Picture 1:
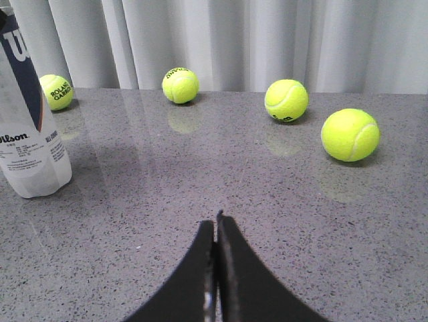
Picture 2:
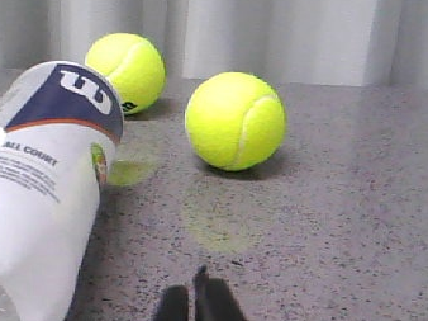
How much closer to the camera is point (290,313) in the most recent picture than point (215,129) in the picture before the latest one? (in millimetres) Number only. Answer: 249
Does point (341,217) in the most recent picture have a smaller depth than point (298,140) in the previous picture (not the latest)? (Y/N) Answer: Y.
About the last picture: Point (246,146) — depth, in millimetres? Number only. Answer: 400
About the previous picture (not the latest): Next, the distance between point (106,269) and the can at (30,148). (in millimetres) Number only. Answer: 166
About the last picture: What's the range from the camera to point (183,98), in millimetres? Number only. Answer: 578
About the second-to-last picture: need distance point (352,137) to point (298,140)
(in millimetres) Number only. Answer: 101
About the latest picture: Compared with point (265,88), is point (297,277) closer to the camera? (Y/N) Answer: Y.
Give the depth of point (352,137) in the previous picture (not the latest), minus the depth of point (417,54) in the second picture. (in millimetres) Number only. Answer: -293
